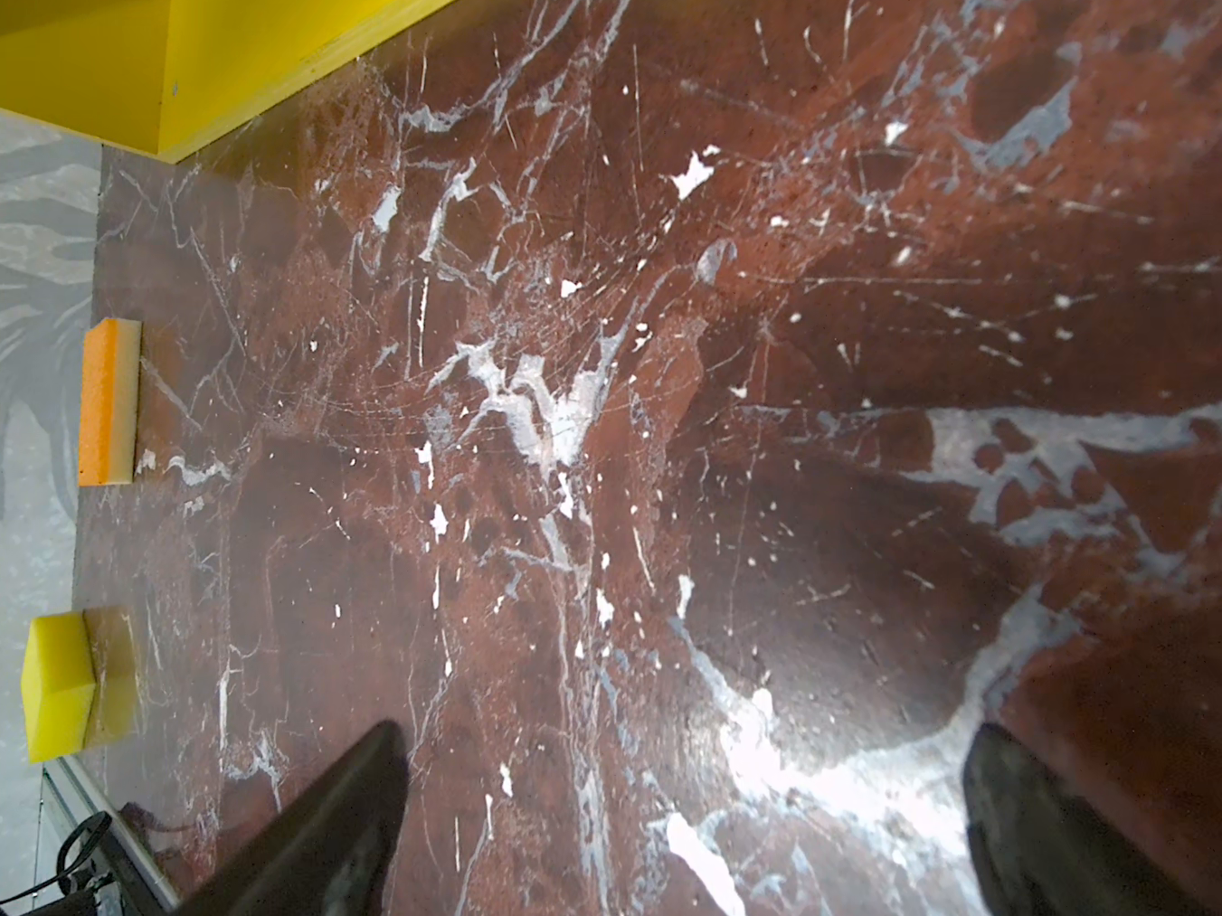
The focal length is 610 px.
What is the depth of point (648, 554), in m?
0.160
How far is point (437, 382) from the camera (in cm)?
22.3
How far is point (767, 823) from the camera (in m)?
0.135
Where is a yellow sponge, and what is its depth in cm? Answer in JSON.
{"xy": [57, 687], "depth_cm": 47.7}
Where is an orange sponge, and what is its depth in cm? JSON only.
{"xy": [107, 404], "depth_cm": 45.3}
